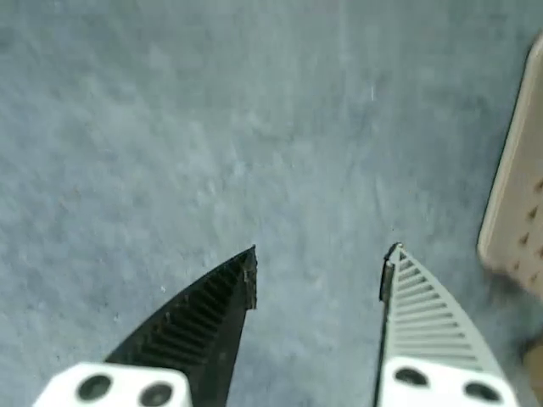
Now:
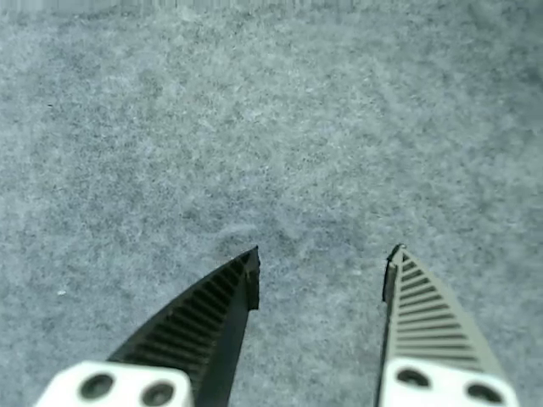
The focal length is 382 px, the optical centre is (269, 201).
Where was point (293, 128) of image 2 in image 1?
[321, 209]
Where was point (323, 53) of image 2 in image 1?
[348, 162]
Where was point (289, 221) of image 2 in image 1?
[310, 264]
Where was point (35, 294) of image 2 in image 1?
[147, 287]
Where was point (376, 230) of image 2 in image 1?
[360, 274]
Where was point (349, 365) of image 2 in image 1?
[332, 339]
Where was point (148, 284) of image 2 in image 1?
hidden
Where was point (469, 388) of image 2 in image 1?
on the gripper
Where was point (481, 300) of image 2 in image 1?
hidden
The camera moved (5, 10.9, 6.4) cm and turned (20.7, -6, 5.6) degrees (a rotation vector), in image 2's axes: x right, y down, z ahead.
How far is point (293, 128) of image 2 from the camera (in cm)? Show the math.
Same point in image 1: (321, 209)
Lens distortion: small
Corrected for the turn = (321, 209) rotated by (-20.7, 6, -5.6) degrees = (376, 348)
Disparity in y = 348 - 128 = 220 px
Pixels from centre = 348 - 201 = 147 px
Depth = (focal length · move down - pixels from centre · move ahead) / disparity = (382 · 10.9 - 147 · 6.4) / 220 = (4163.8 - 940.8) / 220 = 3223 / 220 = 14.7 cm
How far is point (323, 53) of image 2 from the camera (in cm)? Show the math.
Same point in image 1: (348, 162)
Lens distortion: small
Corrected for the turn = (348, 162) rotated by (-20.7, 6, -5.6) degrees = (396, 293)
Disparity in y = 293 - 53 = 240 px
Pixels from centre = 293 - 201 = 92 px
Depth = (focal length · move down - pixels from centre · move ahead) / disparity = (382 · 10.9 - 92 · 6.4) / 240 = (4163.8 - 588.8) / 240 = 3575 / 240 = 14.9 cm
